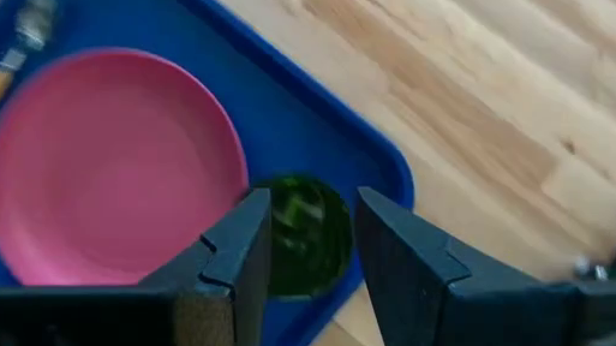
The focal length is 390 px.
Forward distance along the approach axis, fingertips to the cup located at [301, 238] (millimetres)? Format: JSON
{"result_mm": 187}
